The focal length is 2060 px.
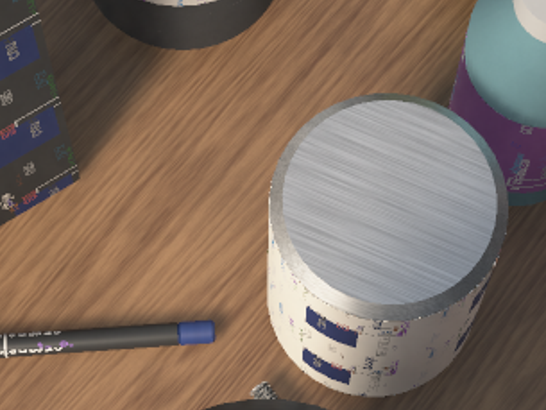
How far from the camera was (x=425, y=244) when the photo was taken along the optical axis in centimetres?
62.7

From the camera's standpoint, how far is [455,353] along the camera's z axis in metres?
0.716

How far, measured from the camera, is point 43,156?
2.325ft

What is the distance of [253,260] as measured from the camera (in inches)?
29.13

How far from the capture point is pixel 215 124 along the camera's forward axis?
756 millimetres

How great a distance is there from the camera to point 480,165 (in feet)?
2.084

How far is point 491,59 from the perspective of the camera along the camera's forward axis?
65.6 centimetres

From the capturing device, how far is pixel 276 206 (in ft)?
2.075
